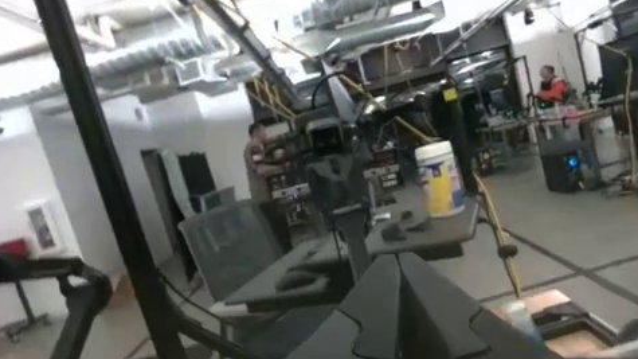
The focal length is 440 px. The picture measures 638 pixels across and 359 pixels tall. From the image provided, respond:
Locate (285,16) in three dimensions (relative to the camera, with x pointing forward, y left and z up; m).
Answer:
(4.634, 0.335, 1.685)

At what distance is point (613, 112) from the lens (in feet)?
14.212

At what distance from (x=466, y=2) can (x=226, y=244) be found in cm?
449.1

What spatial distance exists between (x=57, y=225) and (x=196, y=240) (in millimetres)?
3930

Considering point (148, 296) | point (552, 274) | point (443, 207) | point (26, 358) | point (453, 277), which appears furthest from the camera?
point (26, 358)

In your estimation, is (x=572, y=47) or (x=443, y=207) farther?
(x=572, y=47)

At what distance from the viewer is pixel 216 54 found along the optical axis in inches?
203.69

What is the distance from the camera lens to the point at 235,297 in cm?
135.5

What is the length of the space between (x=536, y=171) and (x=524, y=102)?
1094 mm

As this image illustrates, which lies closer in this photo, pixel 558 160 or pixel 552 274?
pixel 552 274

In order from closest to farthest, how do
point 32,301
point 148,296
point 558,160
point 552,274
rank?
point 148,296 < point 552,274 < point 558,160 < point 32,301

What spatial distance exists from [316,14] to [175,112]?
215.3 centimetres

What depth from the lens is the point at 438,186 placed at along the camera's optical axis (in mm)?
1235

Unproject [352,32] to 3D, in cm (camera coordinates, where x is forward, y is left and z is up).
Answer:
(531.1, -41.8, 176.4)

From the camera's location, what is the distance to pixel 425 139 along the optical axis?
140.7 centimetres

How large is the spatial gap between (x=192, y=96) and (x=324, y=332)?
19.239 ft

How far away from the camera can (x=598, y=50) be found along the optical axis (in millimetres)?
4785

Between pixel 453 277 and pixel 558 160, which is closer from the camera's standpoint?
pixel 453 277

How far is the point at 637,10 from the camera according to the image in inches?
188.63

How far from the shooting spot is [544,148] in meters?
4.998

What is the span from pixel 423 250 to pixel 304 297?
37.2 cm

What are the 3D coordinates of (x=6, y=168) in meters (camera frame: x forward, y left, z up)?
(4.960, 3.344, 0.108)

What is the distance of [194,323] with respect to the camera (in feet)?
2.507
